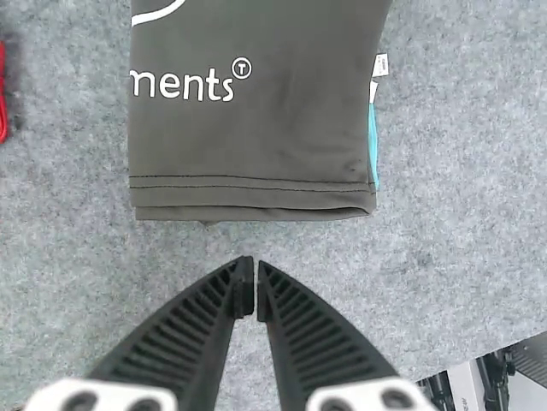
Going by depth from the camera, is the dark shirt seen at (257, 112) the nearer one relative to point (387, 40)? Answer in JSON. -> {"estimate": true}
